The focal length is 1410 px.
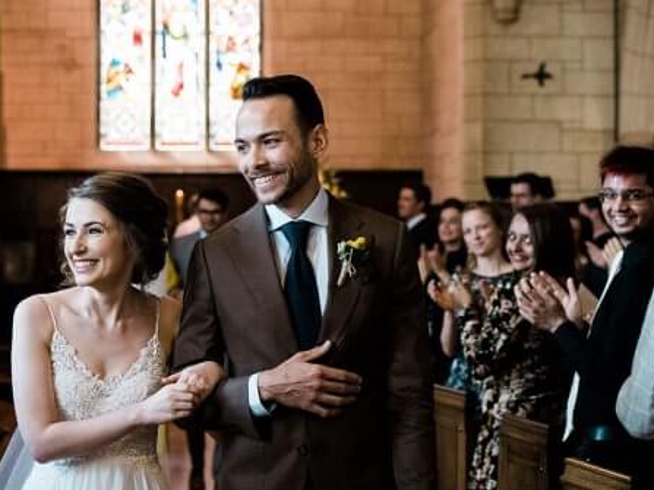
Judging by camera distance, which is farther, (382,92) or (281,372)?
(382,92)

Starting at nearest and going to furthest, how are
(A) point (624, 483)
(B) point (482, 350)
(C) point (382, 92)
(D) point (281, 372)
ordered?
(D) point (281, 372)
(A) point (624, 483)
(B) point (482, 350)
(C) point (382, 92)

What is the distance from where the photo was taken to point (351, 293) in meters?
2.42

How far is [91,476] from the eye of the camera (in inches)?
104

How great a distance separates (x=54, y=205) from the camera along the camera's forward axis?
574 inches

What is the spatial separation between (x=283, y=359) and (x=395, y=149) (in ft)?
41.5

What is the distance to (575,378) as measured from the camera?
157 inches

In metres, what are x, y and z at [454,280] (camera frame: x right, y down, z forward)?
(0.46, 0.13, 5.21)

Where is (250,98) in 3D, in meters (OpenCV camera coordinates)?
(-0.13, -0.25, 2.42)

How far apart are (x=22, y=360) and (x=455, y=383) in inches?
103

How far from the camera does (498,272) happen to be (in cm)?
500

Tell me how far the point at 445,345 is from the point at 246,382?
9.92 feet

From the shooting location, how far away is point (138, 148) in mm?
15131

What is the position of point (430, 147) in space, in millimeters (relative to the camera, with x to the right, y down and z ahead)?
(1045, -994, 14347)

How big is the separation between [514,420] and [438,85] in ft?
33.8

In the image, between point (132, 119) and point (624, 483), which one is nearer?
point (624, 483)

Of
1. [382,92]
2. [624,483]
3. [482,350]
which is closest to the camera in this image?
[624,483]

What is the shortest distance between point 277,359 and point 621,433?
107cm

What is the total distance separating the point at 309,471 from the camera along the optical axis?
240cm

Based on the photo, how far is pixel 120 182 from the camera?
8.86 feet

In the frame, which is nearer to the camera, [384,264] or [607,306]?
[384,264]

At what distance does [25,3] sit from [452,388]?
36.1 feet

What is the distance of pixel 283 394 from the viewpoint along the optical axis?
2301 millimetres
